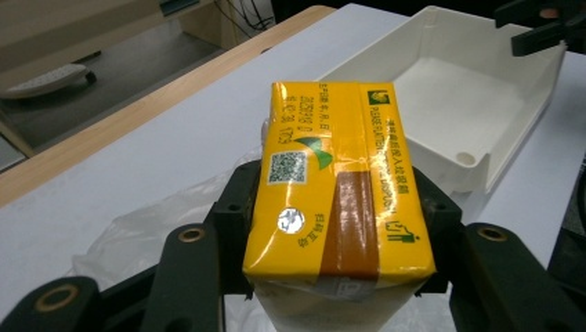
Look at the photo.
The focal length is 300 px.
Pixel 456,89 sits 0.45 meters from the camera.
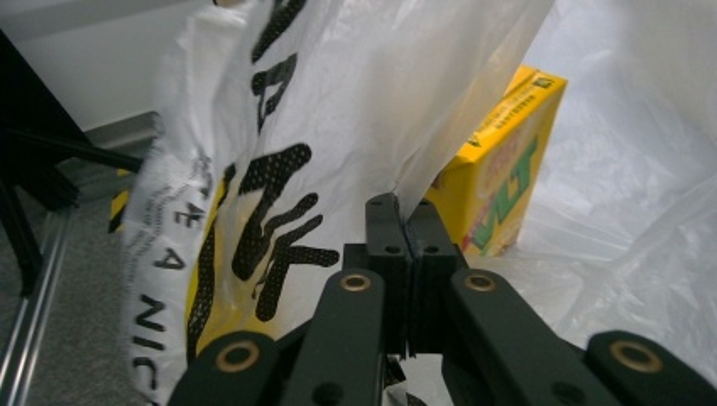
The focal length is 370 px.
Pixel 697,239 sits 0.20 meters from the camera.
